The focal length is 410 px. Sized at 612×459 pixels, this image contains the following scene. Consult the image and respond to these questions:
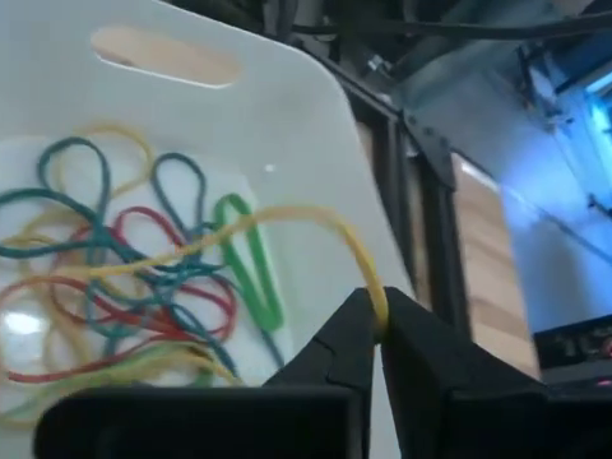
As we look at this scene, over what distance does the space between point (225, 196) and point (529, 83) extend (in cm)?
394.8

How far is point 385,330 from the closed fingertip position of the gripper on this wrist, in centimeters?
1.6

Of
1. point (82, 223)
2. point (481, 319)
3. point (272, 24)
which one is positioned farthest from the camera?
point (481, 319)

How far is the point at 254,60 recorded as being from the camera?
0.185 m

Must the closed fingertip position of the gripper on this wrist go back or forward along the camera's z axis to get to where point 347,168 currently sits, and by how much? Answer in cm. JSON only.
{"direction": "forward", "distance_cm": 8.5}

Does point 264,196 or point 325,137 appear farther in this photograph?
point 264,196

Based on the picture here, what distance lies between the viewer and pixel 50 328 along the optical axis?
0.521 ft

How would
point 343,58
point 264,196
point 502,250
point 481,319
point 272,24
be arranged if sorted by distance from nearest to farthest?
point 264,196, point 272,24, point 481,319, point 502,250, point 343,58

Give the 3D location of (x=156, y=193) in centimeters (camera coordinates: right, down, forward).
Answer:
(-7.2, -1.7, 20.6)

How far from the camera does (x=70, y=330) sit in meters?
0.161

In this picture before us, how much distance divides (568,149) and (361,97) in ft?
12.760

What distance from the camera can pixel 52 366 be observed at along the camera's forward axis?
155 mm

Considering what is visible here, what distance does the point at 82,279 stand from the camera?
17.0 centimetres

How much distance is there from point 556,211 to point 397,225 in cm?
303.2

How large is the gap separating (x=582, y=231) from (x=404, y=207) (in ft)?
10.723

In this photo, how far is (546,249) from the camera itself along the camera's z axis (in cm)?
243.7

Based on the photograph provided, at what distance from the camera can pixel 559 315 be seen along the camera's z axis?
2.172 m

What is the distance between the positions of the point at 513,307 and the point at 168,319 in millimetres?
316

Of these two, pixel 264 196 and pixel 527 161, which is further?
pixel 527 161

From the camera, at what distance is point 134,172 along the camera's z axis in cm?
20.4

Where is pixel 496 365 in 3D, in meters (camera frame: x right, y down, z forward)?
(0.030, 0.022, 0.064)

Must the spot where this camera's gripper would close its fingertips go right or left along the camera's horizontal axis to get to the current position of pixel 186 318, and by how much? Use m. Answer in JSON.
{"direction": "left", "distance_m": 0.070}

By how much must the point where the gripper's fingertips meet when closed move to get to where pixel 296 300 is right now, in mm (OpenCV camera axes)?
(-23, 18, 111)

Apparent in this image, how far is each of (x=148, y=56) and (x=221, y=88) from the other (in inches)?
2.87

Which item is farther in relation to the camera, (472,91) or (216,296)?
(472,91)

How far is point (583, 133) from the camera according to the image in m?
3.785

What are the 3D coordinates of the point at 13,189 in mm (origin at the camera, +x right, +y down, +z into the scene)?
(-115, -16, 172)
